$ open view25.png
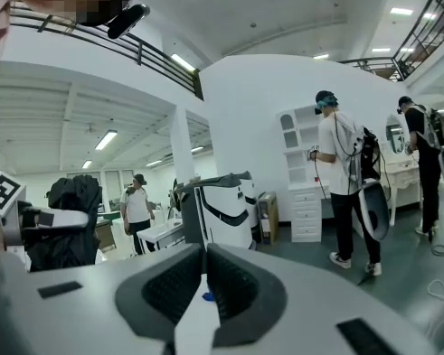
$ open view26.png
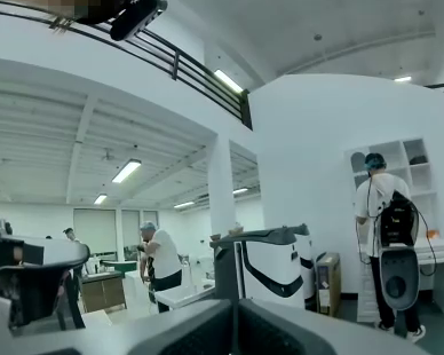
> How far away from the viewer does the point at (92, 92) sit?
about 1.27 meters
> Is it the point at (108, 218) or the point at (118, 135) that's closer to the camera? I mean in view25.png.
the point at (118, 135)
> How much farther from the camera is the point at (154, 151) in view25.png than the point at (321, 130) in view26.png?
2.46 meters
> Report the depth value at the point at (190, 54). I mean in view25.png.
about 4.15 meters
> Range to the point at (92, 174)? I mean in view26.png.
about 3.26 meters
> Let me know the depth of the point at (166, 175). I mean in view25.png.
about 5.75 meters
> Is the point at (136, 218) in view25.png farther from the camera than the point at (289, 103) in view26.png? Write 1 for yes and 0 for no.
0
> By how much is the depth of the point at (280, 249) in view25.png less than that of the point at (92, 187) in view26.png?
2.34 meters
